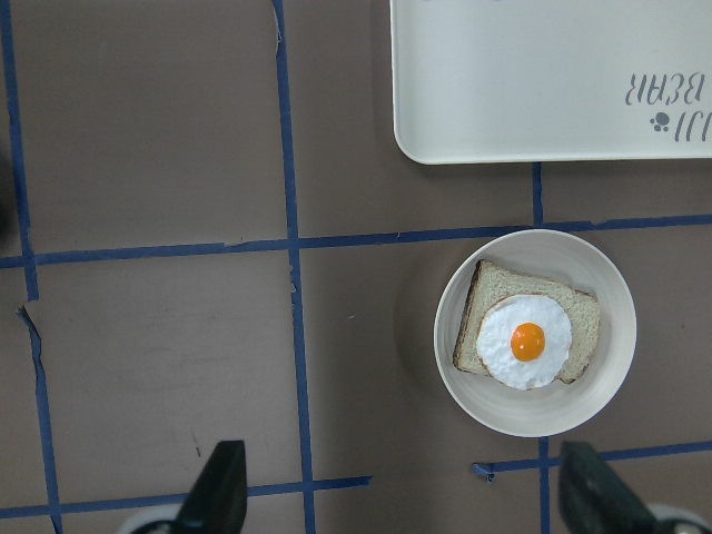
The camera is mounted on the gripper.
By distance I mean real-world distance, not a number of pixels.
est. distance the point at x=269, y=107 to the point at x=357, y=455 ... 34 cm
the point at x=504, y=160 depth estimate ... 49 cm
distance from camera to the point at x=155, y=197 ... 47 cm
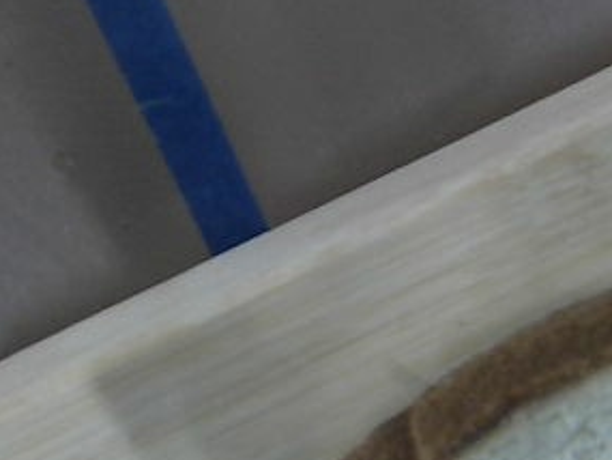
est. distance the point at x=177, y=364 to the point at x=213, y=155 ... 3 cm
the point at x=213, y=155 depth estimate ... 15 cm
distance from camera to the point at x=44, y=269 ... 15 cm
